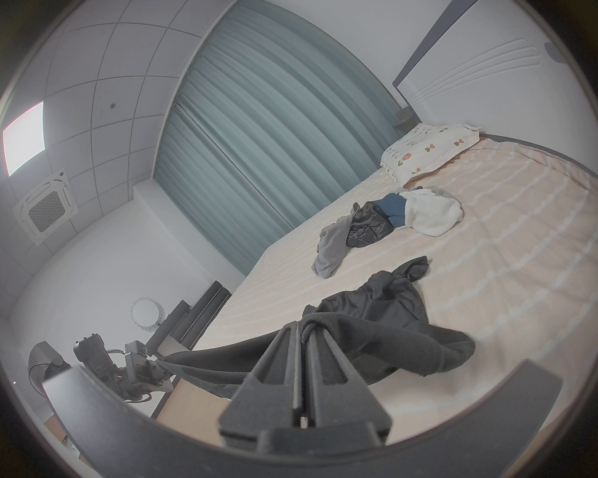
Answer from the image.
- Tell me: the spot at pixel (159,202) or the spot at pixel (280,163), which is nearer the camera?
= spot at pixel (280,163)
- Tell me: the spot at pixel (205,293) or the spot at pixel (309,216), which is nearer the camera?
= spot at pixel (309,216)
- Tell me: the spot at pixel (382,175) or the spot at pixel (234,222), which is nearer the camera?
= spot at pixel (382,175)
